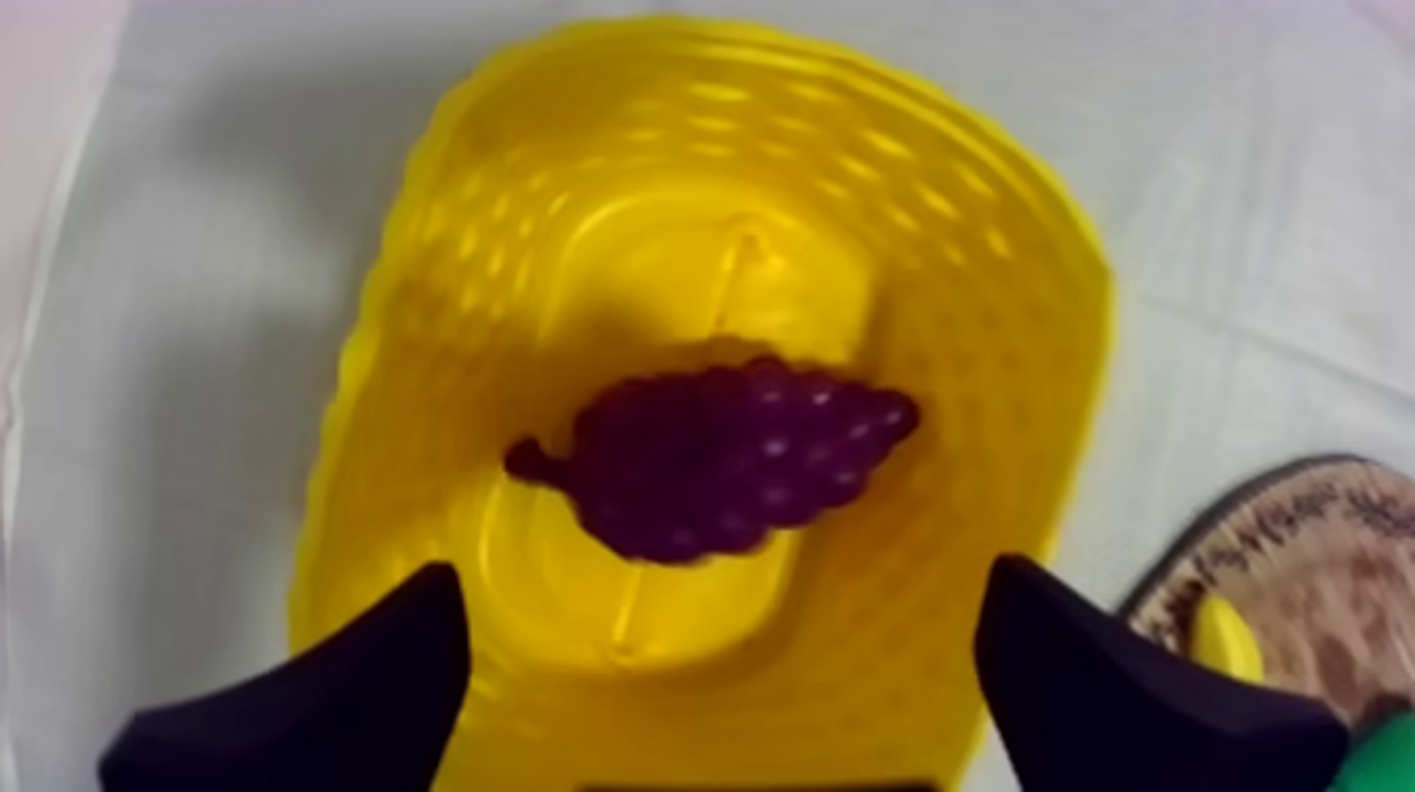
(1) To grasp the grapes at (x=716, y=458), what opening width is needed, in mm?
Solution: 62 mm
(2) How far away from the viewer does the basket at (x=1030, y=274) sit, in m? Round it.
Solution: 0.23 m
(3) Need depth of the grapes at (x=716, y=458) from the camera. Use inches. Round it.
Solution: 10 in
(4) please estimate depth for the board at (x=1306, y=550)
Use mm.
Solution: 318 mm
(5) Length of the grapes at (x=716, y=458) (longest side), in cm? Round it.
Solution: 13 cm
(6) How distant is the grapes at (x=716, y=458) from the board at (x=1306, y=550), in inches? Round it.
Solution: 12 in
